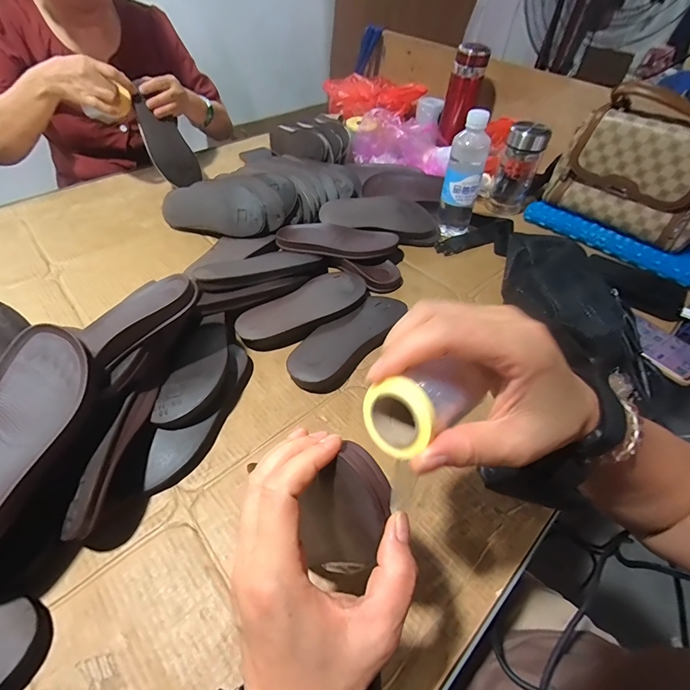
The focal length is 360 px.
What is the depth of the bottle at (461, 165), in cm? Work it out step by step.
Opposite edges: (479, 108), (450, 237)
Real size ≈ 23.2 cm
Size in the image = √((479 - 450)² + (237 - 108)²) = 132 px
Depth = focal length · real size / size in the image = 360 · 23.2 / 132 = 63.3 cm
